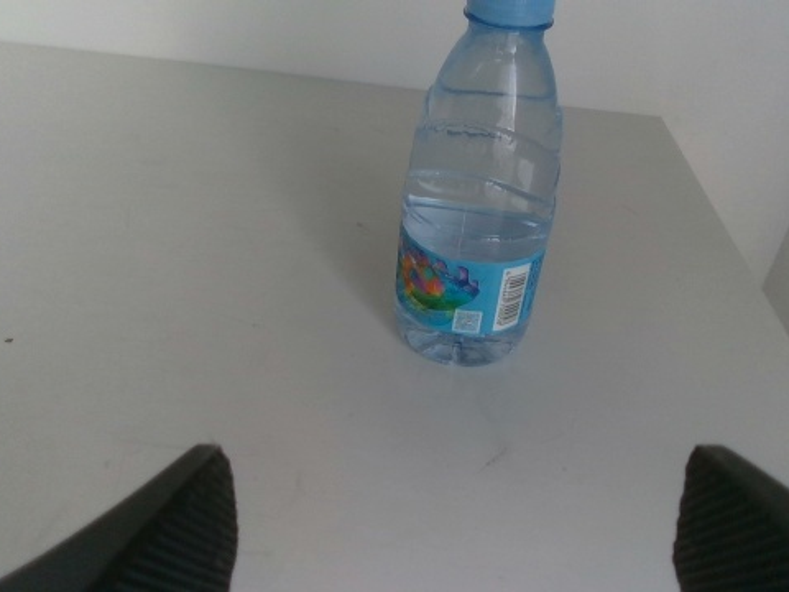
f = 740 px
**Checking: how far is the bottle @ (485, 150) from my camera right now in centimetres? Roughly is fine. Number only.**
28

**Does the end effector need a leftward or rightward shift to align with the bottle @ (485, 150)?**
right

